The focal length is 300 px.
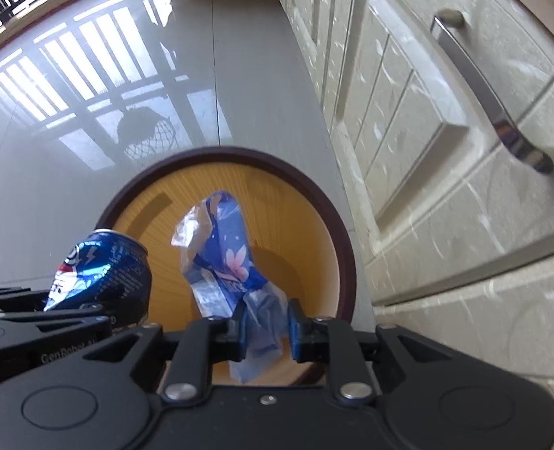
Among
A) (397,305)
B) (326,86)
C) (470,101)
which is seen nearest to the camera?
(470,101)

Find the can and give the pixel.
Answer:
[104,274]

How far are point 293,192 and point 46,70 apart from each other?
1167 mm

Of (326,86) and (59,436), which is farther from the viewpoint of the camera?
(326,86)

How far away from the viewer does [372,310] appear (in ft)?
1.371

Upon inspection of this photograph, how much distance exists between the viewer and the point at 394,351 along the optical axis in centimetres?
7.0

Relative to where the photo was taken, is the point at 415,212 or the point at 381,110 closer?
the point at 415,212

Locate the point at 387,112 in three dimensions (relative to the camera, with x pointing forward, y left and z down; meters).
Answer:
(0.250, -0.103, -0.105)

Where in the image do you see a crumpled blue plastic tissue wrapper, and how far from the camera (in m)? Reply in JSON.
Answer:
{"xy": [224, 262], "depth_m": 0.140}

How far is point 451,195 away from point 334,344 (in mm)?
151

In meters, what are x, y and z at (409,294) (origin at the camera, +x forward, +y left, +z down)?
(0.268, -0.130, 0.067)

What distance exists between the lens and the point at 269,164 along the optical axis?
26.3cm

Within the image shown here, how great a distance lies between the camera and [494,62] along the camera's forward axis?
4.01 inches

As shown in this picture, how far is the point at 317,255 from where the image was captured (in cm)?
29.1

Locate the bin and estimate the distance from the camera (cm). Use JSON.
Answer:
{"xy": [344, 258], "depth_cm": 23.5}

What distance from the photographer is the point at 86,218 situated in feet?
1.781

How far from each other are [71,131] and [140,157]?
0.943 ft

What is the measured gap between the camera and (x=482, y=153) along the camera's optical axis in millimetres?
135

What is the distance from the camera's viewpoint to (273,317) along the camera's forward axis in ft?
0.407

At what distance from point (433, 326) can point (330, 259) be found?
11.0 cm
